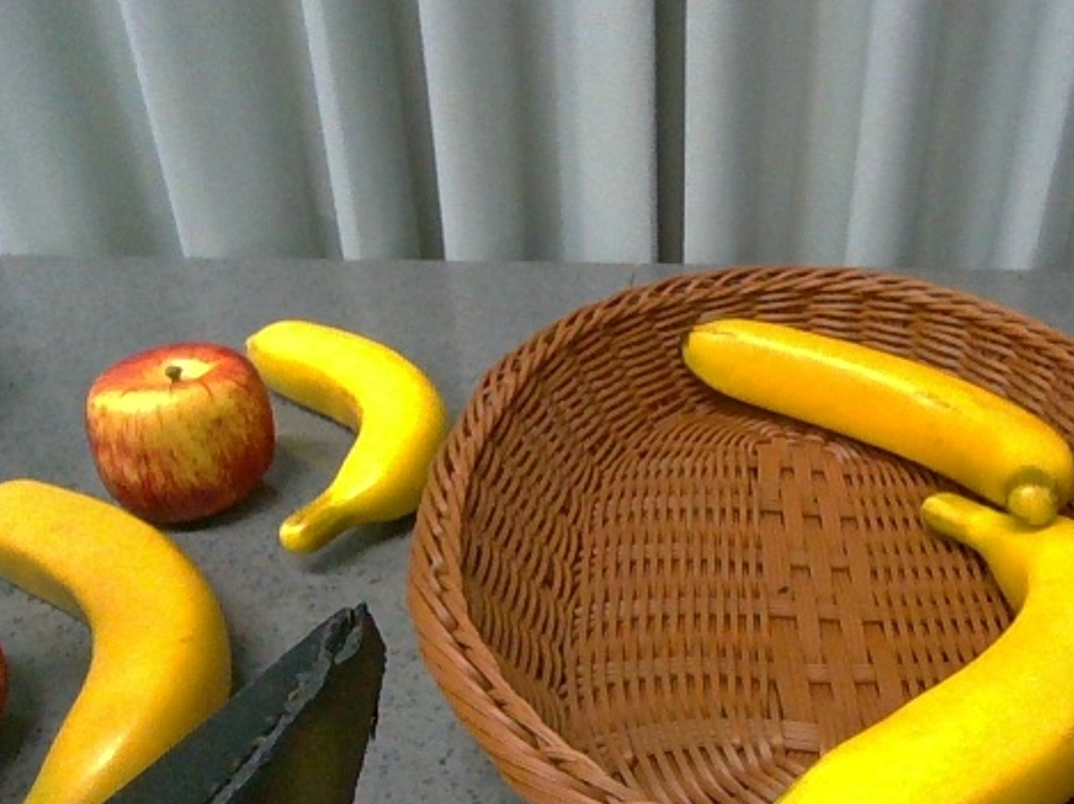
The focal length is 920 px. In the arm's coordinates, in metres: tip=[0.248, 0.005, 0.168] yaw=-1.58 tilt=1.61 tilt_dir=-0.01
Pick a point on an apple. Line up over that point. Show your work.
Apple: at (182, 431)
Spot straight below the gripper: below the picture
Gap right in the picture: about -0.193 m
Gap up in the picture: about 0.231 m
Picture right, in the arm's axes = (cos(yaw), sin(yaw)) = (cos(-1.58), sin(-1.58)) = (-0.009, -1.000)
Picture up, in the arm's axes = (-sin(yaw), cos(yaw)) = (1.000, -0.009)
Move = gap right * picture right + gap up * picture up = -0.193 * (-0.009, -1.000) + 0.231 * (1.000, -0.009) = (0.233, 0.191) m
Goal = tip + move = (0.248, 0.005) + (0.233, 0.191) = (0.481, 0.196) m
Distance to move = sqrt(0.233^2 + 0.191^2) = 0.301 m
Lined up before moving (within 0.02 m)? 0.301 >= 0.02, so no
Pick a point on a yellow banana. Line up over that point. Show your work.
Yellow banana: at (81, 553)
Spot straight below the gripper: below the picture
Gap right in the picture: about -0.207 m
Gap up in the picture: about 0.174 m
Picture right, in the arm's axes = (cos(yaw), sin(yaw)) = (cos(-1.58), sin(-1.58)) = (-0.009, -1.000)
Picture up, in the arm's axes = (-sin(yaw), cos(yaw)) = (1.000, -0.009)
Move = gap right * picture right + gap up * picture up = -0.207 * (-0.009, -1.000) + 0.174 * (1.000, -0.009) = (0.176, 0.205) m
Goal = tip + move = (0.248, 0.005) + (0.176, 0.205) = (0.424, 0.210) m
Distance to move = sqrt(0.176^2 + 0.205^2) = 0.270 m
Lined up before moving (within 0.02 m)? 0.270 >= 0.02, so no
